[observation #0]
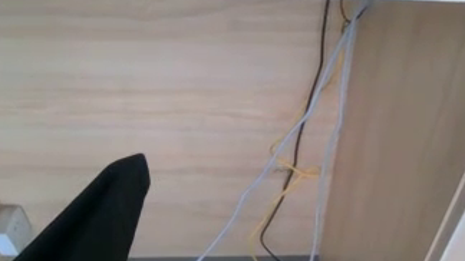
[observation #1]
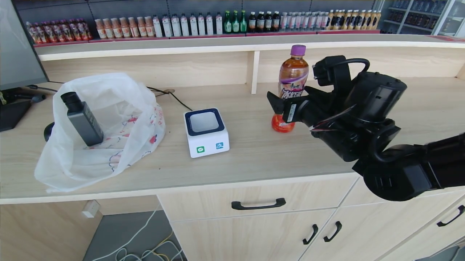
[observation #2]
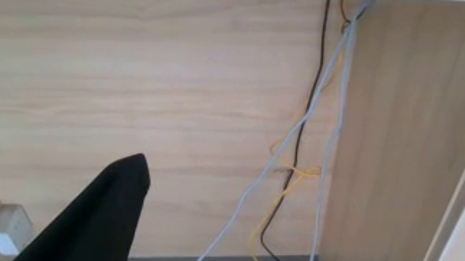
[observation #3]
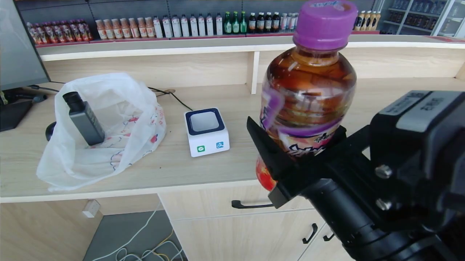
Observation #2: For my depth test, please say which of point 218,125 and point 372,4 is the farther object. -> point 218,125
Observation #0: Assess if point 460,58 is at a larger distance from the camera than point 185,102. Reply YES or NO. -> NO
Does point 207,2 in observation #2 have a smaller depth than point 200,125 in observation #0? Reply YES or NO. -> YES
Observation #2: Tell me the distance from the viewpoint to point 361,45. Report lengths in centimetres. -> 75.9 cm
